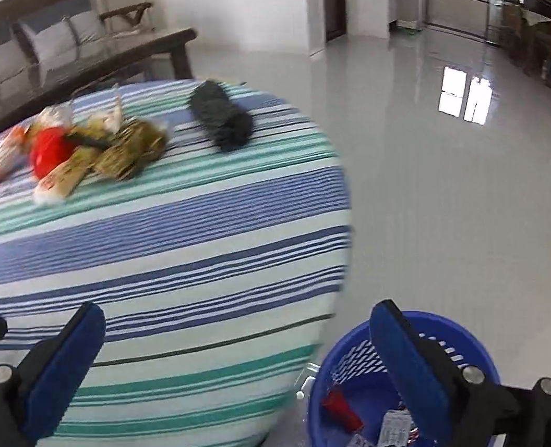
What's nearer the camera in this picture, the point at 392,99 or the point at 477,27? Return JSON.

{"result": "point at 392,99"}

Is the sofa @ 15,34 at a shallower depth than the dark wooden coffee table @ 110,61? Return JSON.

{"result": false}

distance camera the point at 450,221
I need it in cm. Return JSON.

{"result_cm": 91.6}

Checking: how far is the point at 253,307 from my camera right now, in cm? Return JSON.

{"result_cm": 17.2}

